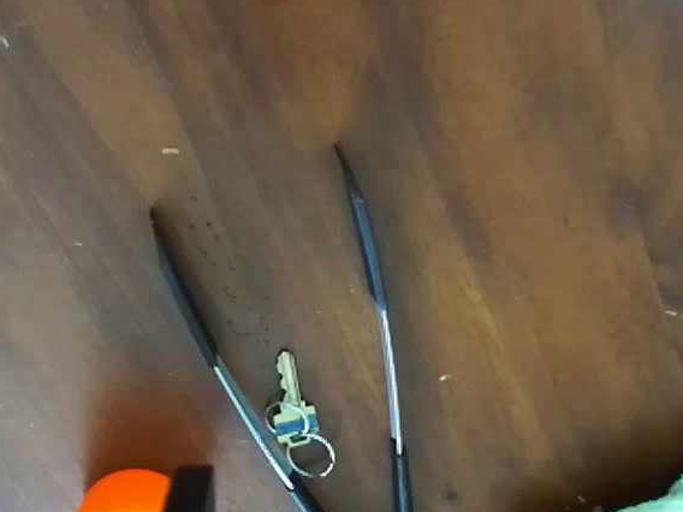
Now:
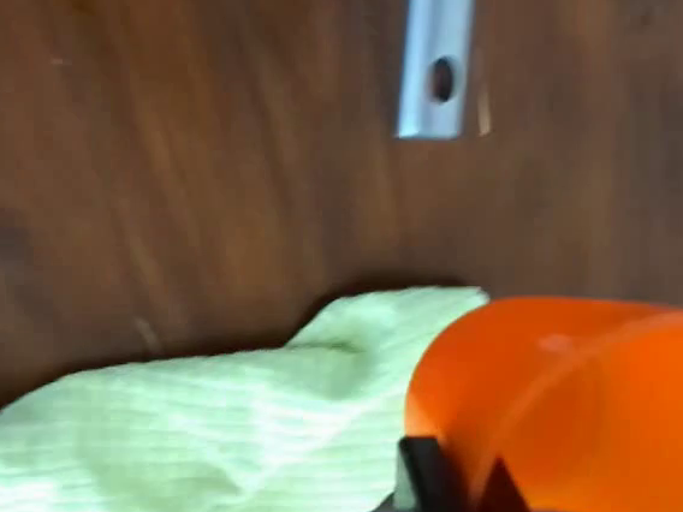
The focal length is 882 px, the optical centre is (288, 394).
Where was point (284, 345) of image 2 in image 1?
out of view
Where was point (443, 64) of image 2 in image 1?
out of view
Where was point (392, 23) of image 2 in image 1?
out of view
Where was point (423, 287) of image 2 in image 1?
out of view
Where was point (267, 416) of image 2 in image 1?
out of view
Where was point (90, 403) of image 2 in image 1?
out of view
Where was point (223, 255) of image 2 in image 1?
out of view
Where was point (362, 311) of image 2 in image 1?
out of view
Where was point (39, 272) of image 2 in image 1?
out of view
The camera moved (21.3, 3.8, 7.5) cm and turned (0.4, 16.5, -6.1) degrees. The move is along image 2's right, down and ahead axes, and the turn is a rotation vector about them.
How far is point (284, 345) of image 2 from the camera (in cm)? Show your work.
Match in image 1: out of view, so can't triangulate
Depth by eye ≈ 45.6 cm
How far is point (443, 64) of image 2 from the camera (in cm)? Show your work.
Match in image 1: out of view, so can't triangulate
Depth by eye ≈ 30.3 cm
